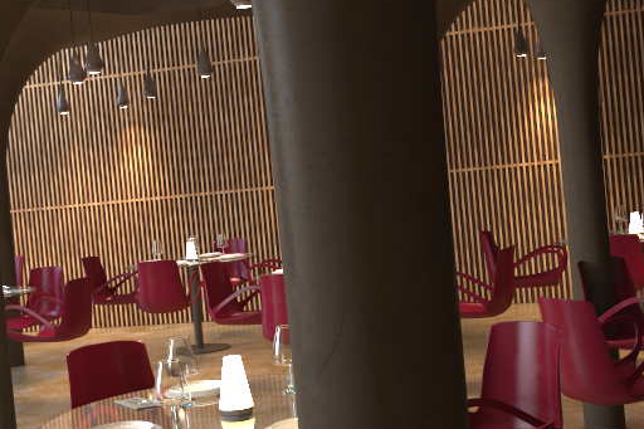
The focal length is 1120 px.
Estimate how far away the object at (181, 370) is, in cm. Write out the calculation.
Opposite edges: (176, 337), (188, 404)
Actual span ≈ 29.7 cm
Apparent span = sqrt((188 - 176)^2 + (404 - 337)^2) = 68 px
Depth = focal length * actual span / apparent span = 1120 * 29.7 / 68 = 489.2 cm
